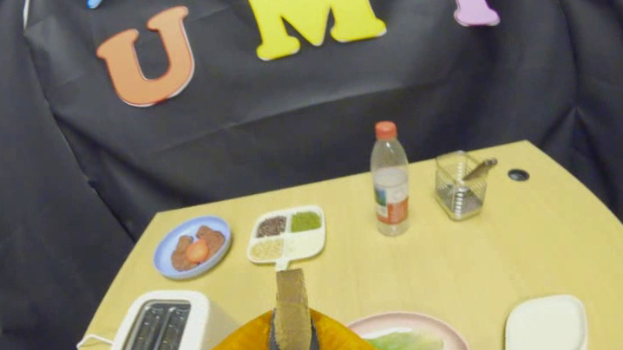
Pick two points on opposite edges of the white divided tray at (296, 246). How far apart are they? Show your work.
Physical span: about 16.5 cm
Opposite edges: (247, 247), (324, 231)
Span in the image = sqrt((324 - 247)^2 + (247 - 231)^2) = 79 px
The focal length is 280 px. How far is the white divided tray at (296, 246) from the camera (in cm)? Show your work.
Distance = focal length * physical span / span in the image = 280 * 16.5 / 79 = 58.5 cm
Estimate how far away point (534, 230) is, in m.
0.39
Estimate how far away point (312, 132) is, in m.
0.78
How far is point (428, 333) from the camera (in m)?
0.29
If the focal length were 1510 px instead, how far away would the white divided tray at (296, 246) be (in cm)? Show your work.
Distance = focal length * physical span / span in the image = 1510 * 16.5 / 79 = 315.4 cm
